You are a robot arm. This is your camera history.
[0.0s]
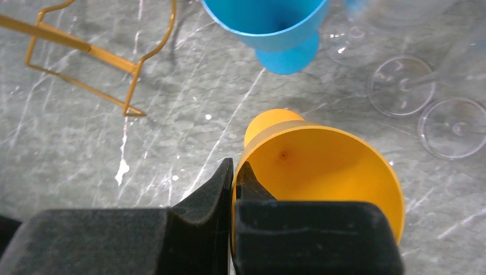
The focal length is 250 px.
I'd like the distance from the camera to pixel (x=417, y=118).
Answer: 26.9 centimeters
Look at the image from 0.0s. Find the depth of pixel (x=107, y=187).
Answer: 35.4 centimeters
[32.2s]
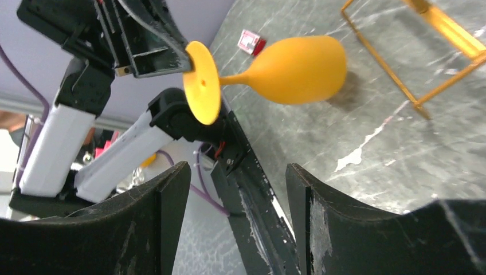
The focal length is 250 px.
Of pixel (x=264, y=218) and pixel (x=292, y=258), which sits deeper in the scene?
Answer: Pixel (x=264, y=218)
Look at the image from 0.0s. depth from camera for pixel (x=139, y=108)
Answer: 33.4 centimeters
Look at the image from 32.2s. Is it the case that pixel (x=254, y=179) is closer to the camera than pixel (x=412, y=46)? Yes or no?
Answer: No
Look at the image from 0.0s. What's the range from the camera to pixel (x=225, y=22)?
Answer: 15.0 centimeters
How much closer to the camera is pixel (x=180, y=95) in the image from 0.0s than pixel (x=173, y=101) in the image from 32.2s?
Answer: 9.9 centimeters
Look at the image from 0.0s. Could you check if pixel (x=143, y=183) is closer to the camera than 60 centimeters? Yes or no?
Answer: Yes
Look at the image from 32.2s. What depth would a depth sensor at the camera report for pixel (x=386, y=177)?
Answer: 25.9 centimeters
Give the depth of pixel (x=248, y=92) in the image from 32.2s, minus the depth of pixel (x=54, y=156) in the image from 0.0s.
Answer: 11.5 centimeters
